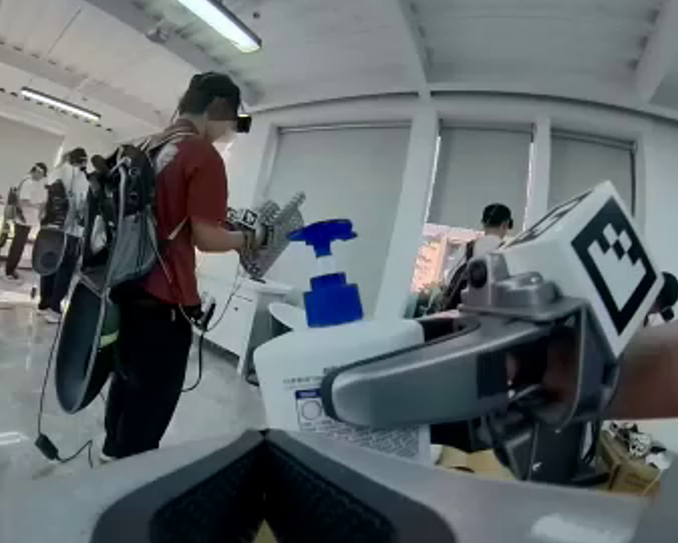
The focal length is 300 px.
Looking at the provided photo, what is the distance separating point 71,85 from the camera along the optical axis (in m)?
2.66

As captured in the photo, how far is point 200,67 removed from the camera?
2504 millimetres

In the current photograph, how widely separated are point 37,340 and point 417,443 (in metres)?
2.84

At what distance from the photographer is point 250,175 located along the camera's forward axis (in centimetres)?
339.2

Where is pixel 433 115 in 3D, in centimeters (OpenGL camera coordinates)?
(87.7, 137.4, -260.8)

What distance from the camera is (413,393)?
0.391 feet

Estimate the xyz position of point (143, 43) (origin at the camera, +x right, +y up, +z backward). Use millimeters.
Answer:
(-1848, 2408, -2293)

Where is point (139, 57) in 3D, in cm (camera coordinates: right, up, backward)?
(-205.3, 244.3, -251.3)

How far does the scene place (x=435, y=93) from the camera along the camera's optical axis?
2.57 m

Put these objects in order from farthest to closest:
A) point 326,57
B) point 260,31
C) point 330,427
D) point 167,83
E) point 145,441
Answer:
point 167,83 > point 326,57 > point 260,31 > point 145,441 > point 330,427

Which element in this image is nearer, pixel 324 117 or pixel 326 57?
pixel 326 57

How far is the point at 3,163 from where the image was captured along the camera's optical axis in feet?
10.37

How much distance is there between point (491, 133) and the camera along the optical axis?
258.2 centimetres

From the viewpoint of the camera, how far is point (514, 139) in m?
2.50

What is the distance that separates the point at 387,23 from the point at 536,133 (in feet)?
4.80

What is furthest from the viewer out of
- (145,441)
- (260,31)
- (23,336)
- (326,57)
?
(326,57)

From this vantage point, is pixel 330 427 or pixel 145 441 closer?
pixel 330 427

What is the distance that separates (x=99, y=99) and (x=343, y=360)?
16.365 ft

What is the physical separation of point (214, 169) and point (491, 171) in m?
2.48

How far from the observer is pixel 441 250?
2726mm

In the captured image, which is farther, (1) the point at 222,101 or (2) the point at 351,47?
(2) the point at 351,47

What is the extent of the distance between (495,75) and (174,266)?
2.83 m

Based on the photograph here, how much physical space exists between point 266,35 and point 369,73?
1007mm
